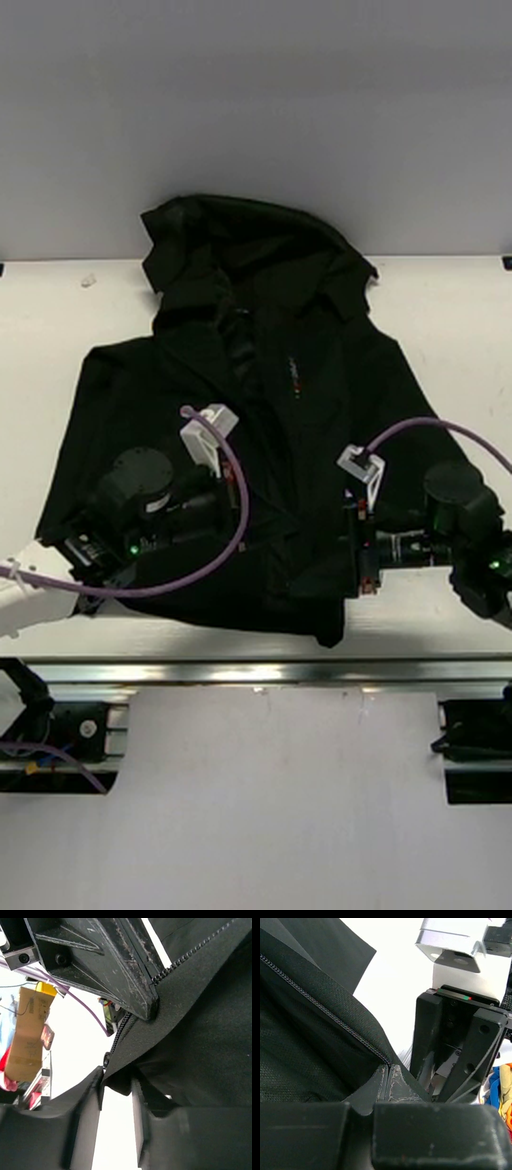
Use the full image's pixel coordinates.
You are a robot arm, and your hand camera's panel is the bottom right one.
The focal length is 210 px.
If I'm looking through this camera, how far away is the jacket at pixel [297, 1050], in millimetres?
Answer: 180 mm
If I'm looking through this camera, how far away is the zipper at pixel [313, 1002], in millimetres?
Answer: 141 mm
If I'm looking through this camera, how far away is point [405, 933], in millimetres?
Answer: 560 mm
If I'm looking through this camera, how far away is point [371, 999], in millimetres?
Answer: 403 mm
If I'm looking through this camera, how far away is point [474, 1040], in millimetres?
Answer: 153 mm
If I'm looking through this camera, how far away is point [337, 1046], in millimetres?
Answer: 165 mm
